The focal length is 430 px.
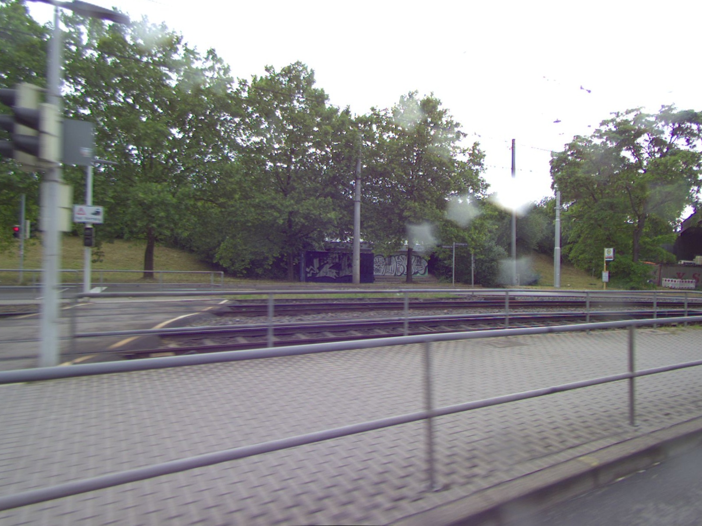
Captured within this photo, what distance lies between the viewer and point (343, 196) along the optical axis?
33083 mm

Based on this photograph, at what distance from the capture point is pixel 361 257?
3761 cm

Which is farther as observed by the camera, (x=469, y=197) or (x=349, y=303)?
(x=469, y=197)

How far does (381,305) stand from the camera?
14.8 meters

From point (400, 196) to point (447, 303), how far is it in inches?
611

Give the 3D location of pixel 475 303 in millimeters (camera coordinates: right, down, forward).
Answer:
(4763, 1521, 16649)

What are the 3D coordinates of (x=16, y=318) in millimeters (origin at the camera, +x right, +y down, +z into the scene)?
(-6941, 1117, 8840)

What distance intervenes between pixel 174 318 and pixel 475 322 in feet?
24.5

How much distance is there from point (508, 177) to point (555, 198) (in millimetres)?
5800

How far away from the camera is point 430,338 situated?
809 centimetres

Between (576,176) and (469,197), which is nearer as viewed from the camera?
(469,197)

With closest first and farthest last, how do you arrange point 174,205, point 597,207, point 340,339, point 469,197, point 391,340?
1. point 391,340
2. point 340,339
3. point 174,205
4. point 469,197
5. point 597,207

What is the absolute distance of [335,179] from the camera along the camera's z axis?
32007 mm

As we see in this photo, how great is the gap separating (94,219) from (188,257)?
30851mm

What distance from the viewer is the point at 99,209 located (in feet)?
42.0

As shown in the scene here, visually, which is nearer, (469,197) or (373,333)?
(373,333)

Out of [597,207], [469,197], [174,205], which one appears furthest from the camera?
[597,207]

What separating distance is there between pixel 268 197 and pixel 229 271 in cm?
1561

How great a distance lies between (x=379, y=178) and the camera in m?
35.9

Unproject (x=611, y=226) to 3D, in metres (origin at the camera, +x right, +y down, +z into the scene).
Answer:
(25.30, -3.40, 42.52)

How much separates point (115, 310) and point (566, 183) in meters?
39.1

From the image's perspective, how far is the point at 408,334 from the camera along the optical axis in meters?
8.95

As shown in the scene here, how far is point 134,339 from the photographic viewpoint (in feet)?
23.2
